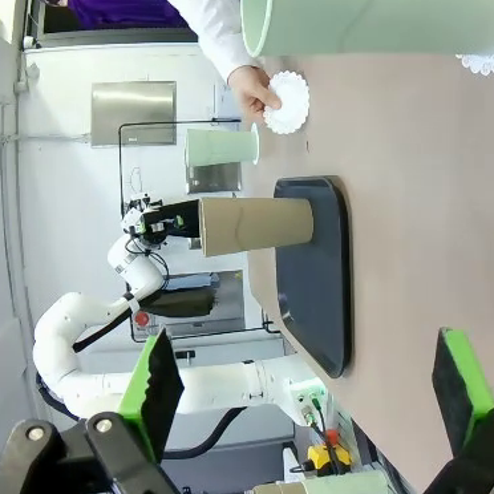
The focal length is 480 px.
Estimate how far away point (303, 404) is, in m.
1.083
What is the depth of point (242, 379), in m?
1.068
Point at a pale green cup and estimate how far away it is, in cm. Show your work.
Location: (209, 146)
Edges: (220, 130), (222, 162)
Apparent size = sqrt((222 - 220)^2 + (162 - 130)^2) = 32 px
Actual size ≈ 7.1 cm
Depth = focal length * actual size / apparent size = 480 * 7.1 / 32 = 106.5 cm
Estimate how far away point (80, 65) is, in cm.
425.3
